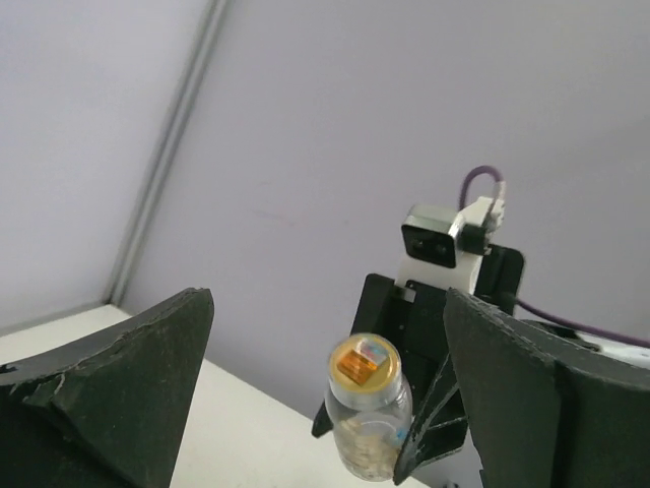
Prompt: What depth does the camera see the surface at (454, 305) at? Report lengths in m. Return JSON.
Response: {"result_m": 0.135}

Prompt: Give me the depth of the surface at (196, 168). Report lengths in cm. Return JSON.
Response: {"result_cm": 74.6}

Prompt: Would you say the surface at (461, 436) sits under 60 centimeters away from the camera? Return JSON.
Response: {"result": true}

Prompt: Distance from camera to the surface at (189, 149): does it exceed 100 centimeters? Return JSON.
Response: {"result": false}

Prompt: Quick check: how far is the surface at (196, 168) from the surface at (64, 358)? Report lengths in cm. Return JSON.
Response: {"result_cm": 71.3}

